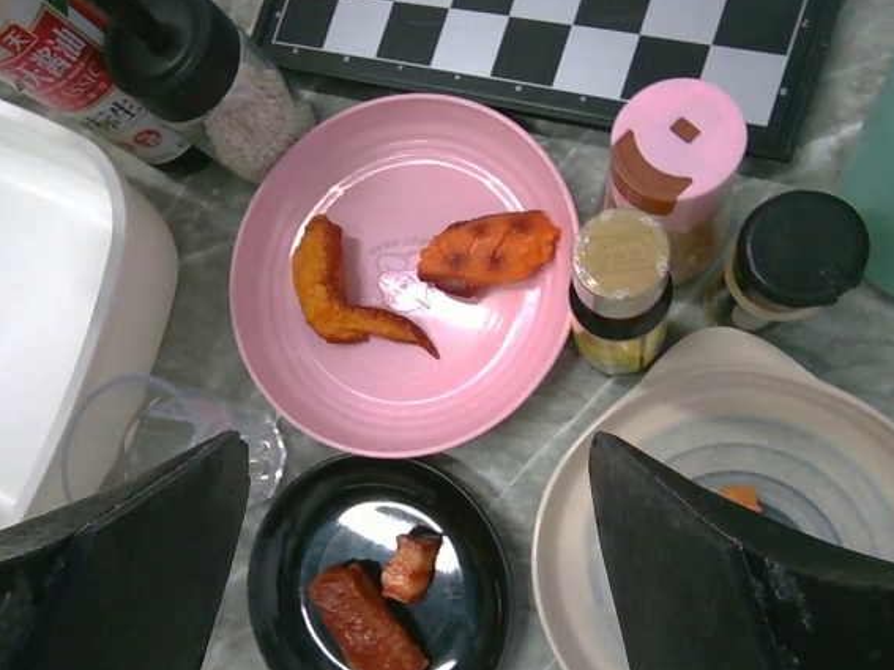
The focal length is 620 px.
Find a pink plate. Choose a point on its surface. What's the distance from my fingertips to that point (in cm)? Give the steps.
Where the fingertips would meet: pixel (416, 445), depth ≈ 14.9 cm
Pink plate: pixel (398, 167), depth ≈ 36.1 cm
Forward = object depth - fingertip depth = 36.1 - 14.9 = 21.2 cm
Right of the fingertips ≈ -1.9 cm
Down from the fingertips ≈ -13.6 cm
Total distance = √(forward² + right² + down²) = √(21.2² + (-1.9)² + (-13.6)²) = 25.3 cm
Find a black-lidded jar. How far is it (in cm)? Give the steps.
Position in the image: (208, 81)
Edge pixels: (166, 122), (248, 39)
Size in the image = √((248 - 166)² + (122 - 39)²) = 117 px
True size ≈ 5.8 cm
Depth = focal length · true size / size in the image = 620 · 5.8 / 117 = 30.7 cm
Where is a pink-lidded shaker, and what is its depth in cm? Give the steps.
Position in the image: (677, 139)
Edge pixels: (610, 163), (728, 192)
Size in the image = √((728 - 610)² + (192 - 163)²) = 122 px
True size ≈ 4.4 cm
Depth = focal length · true size / size in the image = 620 · 4.4 / 122 = 22.4 cm
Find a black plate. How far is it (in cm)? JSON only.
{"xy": [344, 513], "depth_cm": 34.7}
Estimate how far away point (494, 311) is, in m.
0.338
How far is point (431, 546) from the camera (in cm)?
32.5
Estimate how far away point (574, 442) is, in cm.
29.8
